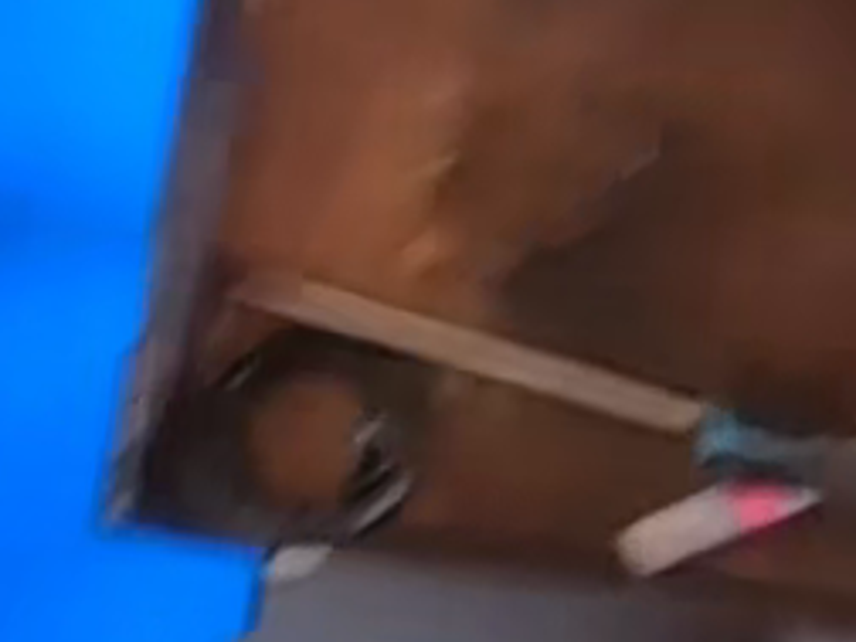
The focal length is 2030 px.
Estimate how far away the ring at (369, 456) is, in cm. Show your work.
Edges: (186, 451), (414, 450)
True size ≈ 6.2 cm
Size in the image = √((414 - 186)² + (451 - 450)²) = 228 px
Depth = focal length · true size / size in the image = 2030 · 6.2 / 228 = 55.2 cm
